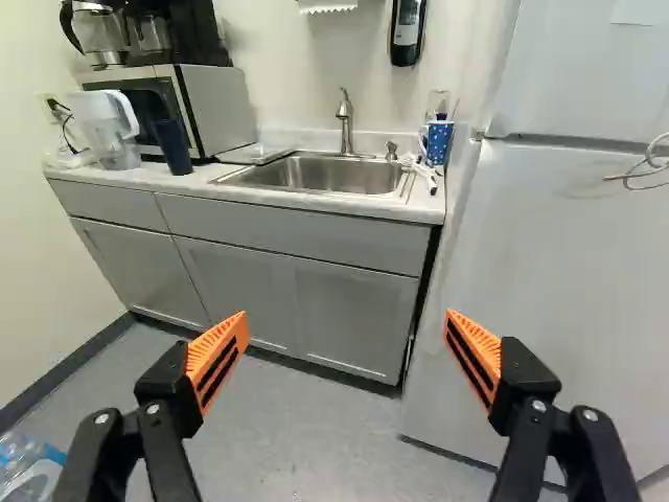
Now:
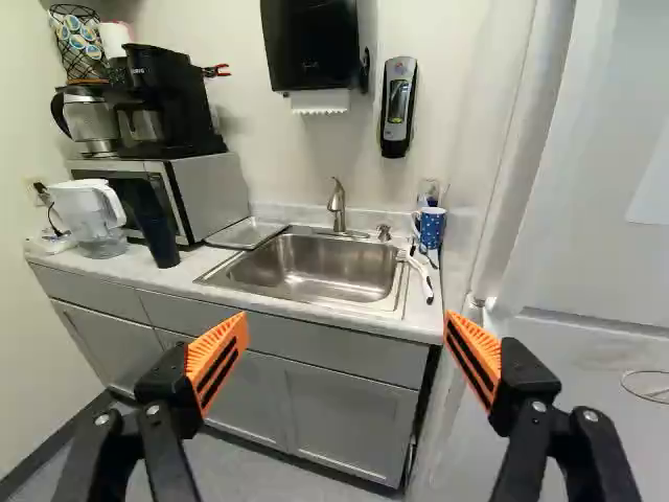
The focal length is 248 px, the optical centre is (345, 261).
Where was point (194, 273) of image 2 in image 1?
[208, 178]
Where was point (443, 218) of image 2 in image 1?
[452, 129]
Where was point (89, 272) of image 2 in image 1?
[107, 180]
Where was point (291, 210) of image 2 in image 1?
[297, 136]
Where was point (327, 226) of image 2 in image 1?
[334, 150]
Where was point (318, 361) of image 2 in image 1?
[326, 254]
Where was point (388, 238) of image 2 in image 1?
[394, 158]
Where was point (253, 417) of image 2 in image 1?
[266, 322]
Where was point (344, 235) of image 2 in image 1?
[351, 156]
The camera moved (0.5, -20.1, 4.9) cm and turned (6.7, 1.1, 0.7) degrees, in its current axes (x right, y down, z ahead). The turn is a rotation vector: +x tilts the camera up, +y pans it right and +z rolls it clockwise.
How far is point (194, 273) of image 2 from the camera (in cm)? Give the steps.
Same point in image 1: (208, 178)
Lens distortion: small
Corrected for the turn = (208, 178) rotated by (-6.7, -1.1, -0.7) degrees = (205, 210)
Parallax in y = 210 - 273 = -63 px
Pixels from centre = 210 - 261 = -51 px
Depth = (focal length * move down - pixels from centre * move ahead) / parallax = (248 * (-20.1) - (-51) * 4.9) / (-63) = (-4984.8 - (-249.9)) / (-63) = -4734.9 / (-63) = 75.2 cm
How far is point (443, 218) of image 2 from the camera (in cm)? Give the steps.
Same point in image 1: (452, 129)
Lens distortion: small
Corrected for the turn = (452, 129) rotated by (-6.7, -1.1, -0.7) degrees = (440, 164)
Parallax in y = 164 - 218 = -54 px
Pixels from centre = 164 - 261 = -97 px
Depth = (focal length * move down - pixels from centre * move ahead) / parallax = (248 * (-20.1) - (-97) * 4.9) / (-54) = (-4984.8 - (-475.3)) / (-54) = -4509.5 / (-54) = 83.5 cm
